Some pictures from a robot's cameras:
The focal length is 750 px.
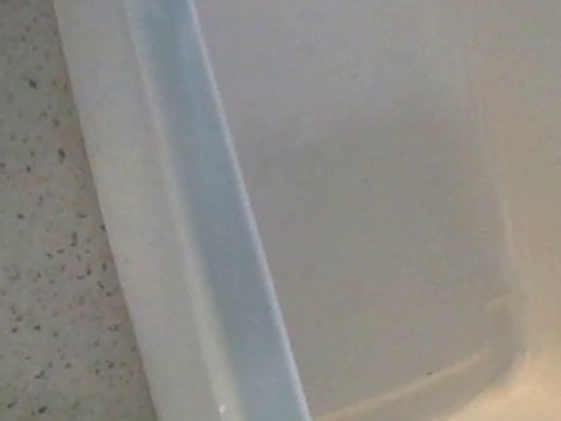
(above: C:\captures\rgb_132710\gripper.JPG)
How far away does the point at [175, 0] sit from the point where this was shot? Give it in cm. 13.9cm.
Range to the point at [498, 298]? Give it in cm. 37.1cm.
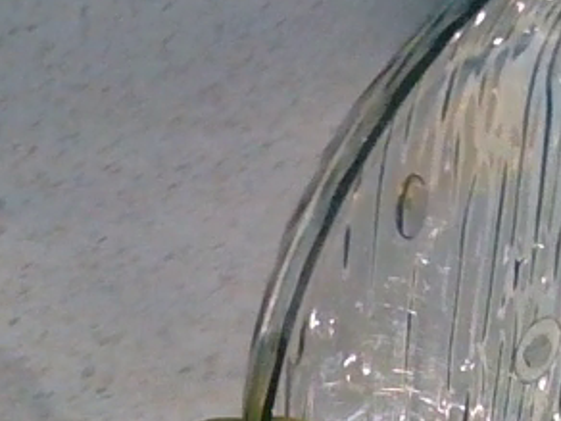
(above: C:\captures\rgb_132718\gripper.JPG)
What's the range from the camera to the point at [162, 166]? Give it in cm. 35.4cm.
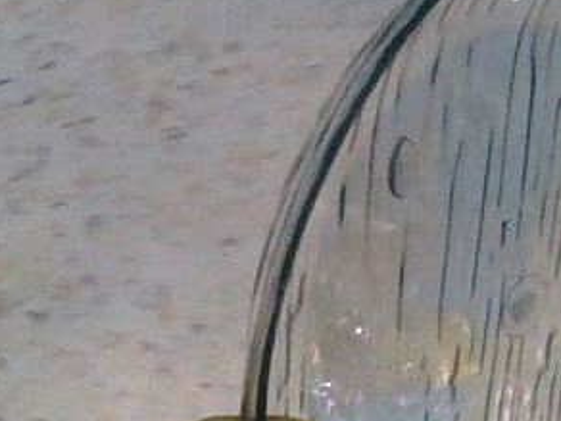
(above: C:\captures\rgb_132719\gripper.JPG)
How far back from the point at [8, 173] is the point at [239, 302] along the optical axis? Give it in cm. 3.2cm.
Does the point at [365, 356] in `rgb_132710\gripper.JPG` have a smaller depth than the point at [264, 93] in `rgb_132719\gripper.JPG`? No.
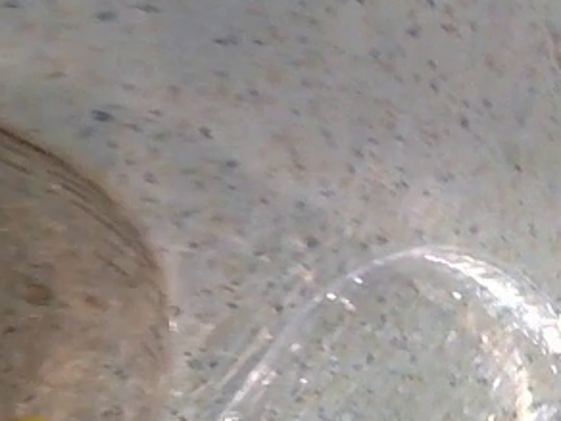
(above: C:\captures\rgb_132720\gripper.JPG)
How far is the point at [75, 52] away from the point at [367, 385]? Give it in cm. 14.1cm.
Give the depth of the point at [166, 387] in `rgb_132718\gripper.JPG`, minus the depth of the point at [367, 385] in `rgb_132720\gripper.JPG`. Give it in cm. 8.4cm.
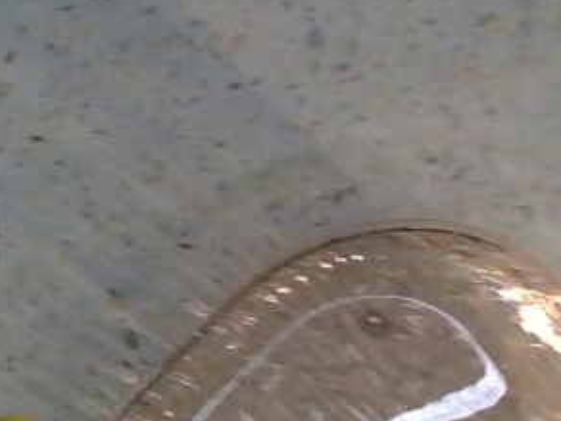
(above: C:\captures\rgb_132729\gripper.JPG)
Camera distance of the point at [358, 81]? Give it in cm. 18.2cm.
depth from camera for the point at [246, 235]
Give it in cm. 18.3cm.
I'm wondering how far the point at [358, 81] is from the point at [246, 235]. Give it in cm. 4.6cm.
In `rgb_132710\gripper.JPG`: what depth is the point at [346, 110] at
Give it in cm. 35.5cm.
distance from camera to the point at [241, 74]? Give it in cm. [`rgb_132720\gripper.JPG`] 21.0cm.
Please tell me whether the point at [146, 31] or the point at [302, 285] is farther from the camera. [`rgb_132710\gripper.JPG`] The point at [302, 285].
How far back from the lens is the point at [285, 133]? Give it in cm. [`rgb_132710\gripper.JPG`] 34.0cm.
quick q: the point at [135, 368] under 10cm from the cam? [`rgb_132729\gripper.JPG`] No.
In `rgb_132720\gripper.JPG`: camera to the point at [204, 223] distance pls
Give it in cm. 21.6cm.
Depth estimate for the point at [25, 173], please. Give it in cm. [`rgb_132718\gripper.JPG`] 33.2cm.
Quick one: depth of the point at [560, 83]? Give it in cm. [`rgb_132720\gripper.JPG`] 25.2cm.
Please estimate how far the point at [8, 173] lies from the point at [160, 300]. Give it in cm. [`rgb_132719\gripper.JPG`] 4.9cm.
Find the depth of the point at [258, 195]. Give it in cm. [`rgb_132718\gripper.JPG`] 36.7cm.
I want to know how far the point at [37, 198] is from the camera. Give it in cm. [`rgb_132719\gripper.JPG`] 16.9cm.
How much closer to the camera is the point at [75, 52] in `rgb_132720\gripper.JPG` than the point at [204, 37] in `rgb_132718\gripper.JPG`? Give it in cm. 18.3cm.
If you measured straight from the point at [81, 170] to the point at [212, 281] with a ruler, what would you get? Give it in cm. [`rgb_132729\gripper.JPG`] 4.2cm.
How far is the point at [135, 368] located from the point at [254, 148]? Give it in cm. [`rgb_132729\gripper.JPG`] 6.1cm.
